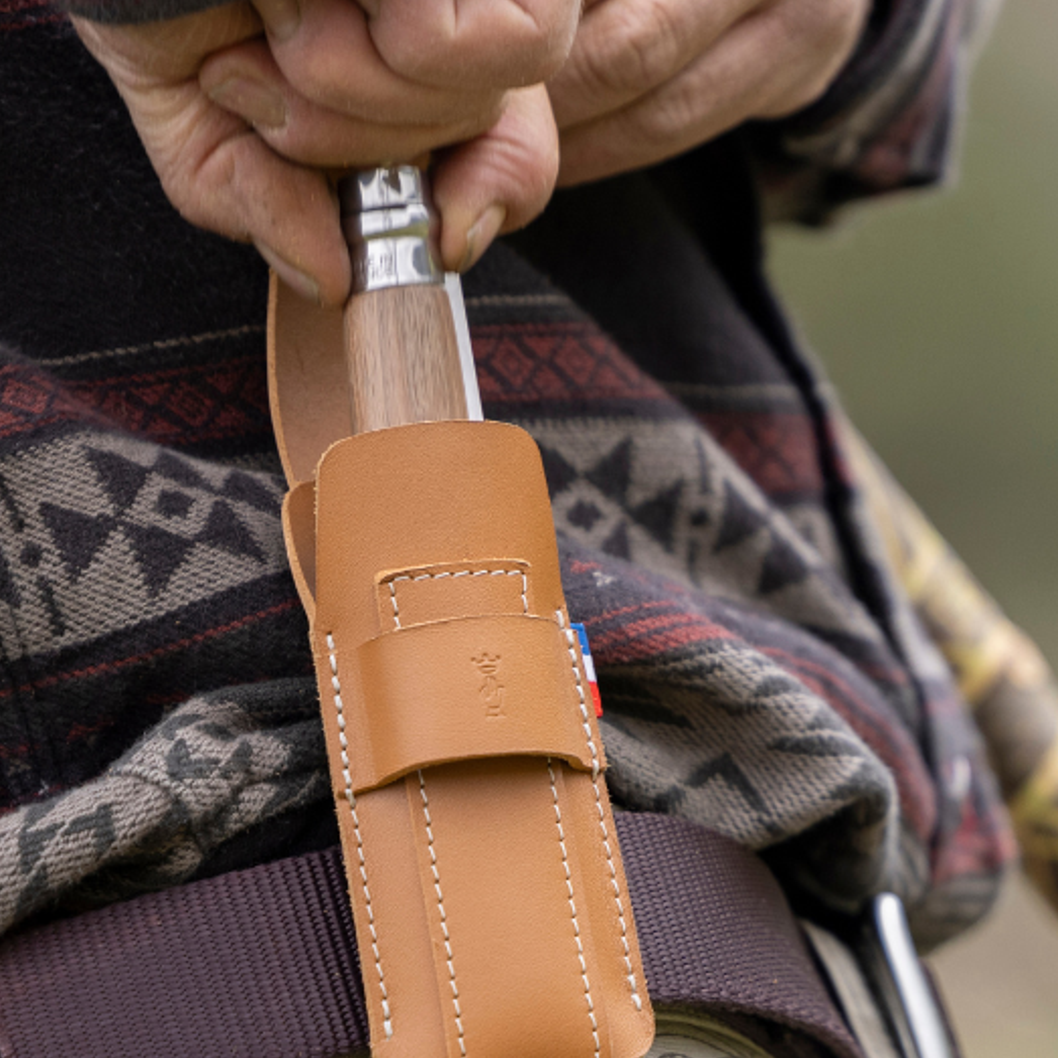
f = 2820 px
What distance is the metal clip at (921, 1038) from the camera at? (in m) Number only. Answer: 0.63
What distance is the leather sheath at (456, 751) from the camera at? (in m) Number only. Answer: 0.51
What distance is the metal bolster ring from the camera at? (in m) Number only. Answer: 0.53
